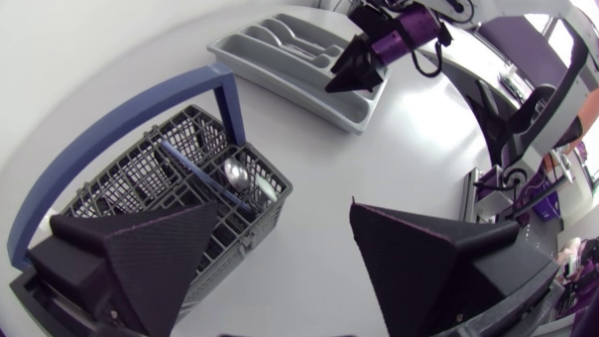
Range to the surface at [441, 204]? 14.0 inches.
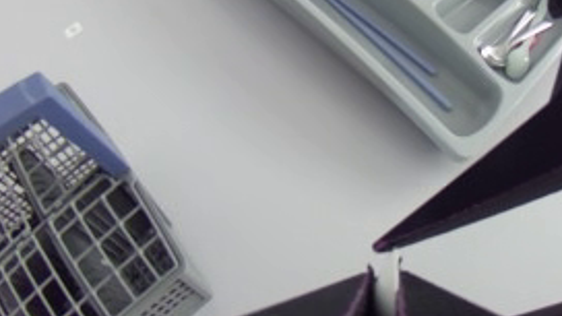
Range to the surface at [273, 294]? 13.5 inches.
